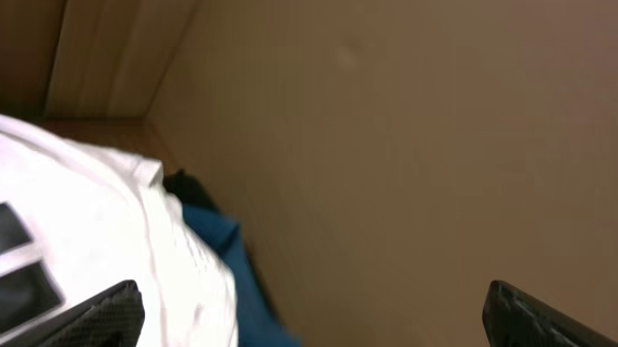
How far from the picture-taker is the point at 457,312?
23.2 centimetres

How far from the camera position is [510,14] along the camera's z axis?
0.636 ft

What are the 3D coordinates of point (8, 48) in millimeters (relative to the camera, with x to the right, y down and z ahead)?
(-272, -113, 323)

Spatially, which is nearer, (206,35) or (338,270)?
(338,270)

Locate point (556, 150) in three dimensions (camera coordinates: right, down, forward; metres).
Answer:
(0.134, -0.012, 0.187)

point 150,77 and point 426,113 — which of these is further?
point 150,77

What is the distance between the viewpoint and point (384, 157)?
0.827 ft

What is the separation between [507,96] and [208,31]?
0.949 ft

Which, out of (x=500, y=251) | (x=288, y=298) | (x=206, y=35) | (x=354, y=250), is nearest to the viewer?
(x=500, y=251)

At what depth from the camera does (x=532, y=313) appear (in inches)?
2.93

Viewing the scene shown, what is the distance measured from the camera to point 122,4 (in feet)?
1.121

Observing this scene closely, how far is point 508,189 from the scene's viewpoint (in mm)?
204

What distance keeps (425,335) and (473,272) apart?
0.063 m

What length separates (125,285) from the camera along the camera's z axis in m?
0.090

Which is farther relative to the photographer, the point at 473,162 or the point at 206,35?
the point at 206,35

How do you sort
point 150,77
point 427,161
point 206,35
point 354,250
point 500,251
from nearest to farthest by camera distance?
point 500,251, point 427,161, point 354,250, point 206,35, point 150,77

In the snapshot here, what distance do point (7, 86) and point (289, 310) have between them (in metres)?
0.350

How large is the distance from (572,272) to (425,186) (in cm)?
9.3

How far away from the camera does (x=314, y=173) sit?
11.58 inches

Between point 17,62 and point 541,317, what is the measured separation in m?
0.438

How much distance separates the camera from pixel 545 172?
0.626 feet

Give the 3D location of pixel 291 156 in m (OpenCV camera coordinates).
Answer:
(-0.015, -0.015, 0.308)
